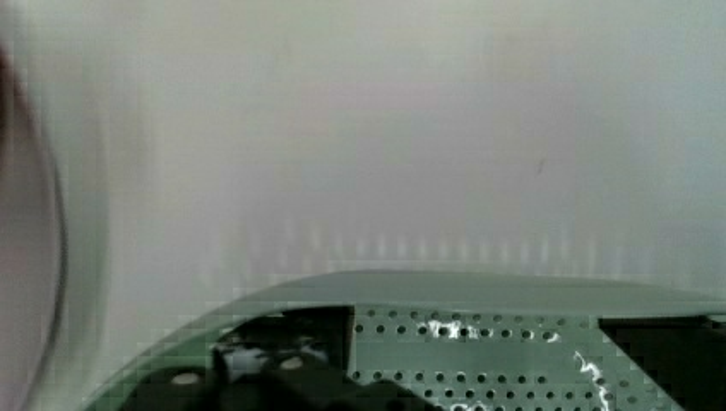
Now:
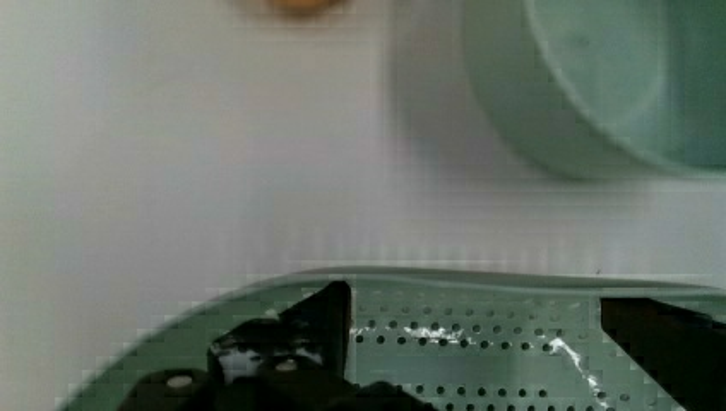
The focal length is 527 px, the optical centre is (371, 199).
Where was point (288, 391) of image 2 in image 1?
on the gripper
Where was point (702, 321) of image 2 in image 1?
on the gripper
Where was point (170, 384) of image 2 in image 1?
on the gripper
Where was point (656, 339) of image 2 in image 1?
on the gripper
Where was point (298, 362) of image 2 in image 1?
on the gripper
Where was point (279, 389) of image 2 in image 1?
on the gripper
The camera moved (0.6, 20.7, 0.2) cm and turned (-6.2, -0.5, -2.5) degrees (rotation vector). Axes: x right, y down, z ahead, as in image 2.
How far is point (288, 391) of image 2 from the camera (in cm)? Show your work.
Match in image 1: it moves with the camera, so can't triangulate
Estimated depth ~ 9.5 cm
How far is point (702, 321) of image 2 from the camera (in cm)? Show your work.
Match in image 1: it moves with the camera, so can't triangulate
Estimated depth ~ 12.8 cm
